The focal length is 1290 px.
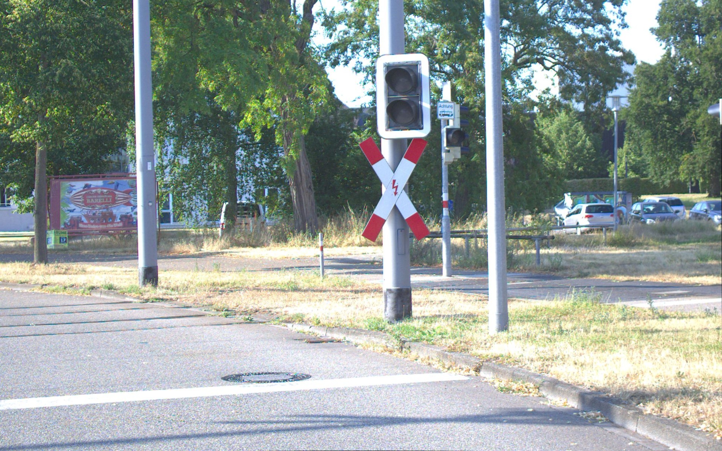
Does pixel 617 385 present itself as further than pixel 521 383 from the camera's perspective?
No

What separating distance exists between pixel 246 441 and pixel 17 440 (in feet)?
4.97

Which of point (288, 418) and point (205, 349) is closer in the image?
point (288, 418)

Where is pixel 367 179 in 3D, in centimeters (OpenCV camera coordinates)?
(32, -150, 4758)

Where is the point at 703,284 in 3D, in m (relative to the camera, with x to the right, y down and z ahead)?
(6.13, 1.12, 22.88)

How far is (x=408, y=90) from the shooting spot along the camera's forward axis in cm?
4559

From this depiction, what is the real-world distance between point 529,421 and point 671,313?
807 centimetres

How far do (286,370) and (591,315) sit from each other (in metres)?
6.04

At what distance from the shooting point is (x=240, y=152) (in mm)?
43906

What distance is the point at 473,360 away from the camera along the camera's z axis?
11.6 m

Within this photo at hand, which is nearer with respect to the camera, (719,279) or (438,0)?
(719,279)

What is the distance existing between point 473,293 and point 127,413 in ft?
41.0

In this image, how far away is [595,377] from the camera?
10.1 meters

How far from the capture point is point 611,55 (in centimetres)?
4275

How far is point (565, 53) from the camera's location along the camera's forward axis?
46.4 metres

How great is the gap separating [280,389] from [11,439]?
108 inches

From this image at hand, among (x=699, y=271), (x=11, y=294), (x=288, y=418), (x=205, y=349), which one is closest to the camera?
(x=288, y=418)

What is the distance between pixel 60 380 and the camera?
1140 cm

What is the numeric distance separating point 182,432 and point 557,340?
5350mm

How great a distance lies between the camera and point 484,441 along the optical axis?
830cm

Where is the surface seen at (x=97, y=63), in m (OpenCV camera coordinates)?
(-5.60, -3.36, 27.69)

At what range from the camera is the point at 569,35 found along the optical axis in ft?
142

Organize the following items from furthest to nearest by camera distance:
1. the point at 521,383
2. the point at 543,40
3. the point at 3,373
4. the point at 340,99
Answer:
the point at 543,40 > the point at 340,99 > the point at 3,373 > the point at 521,383
